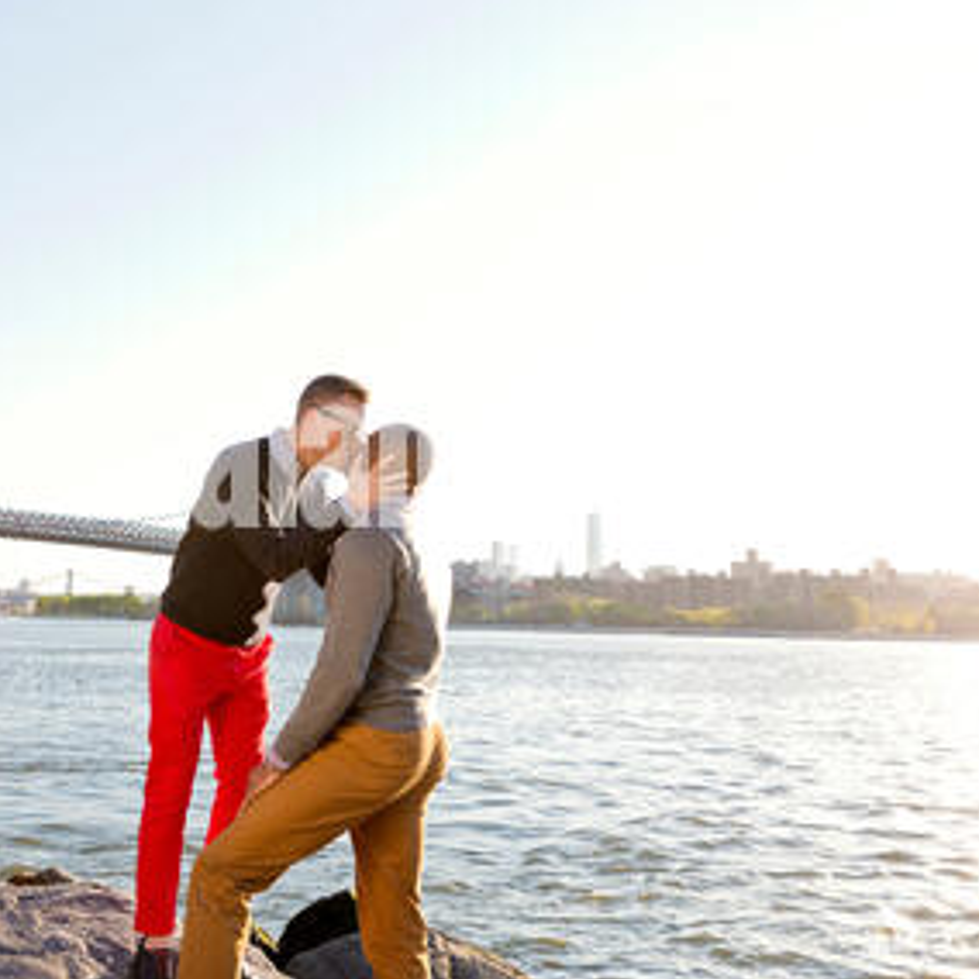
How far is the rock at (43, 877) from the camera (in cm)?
606.2
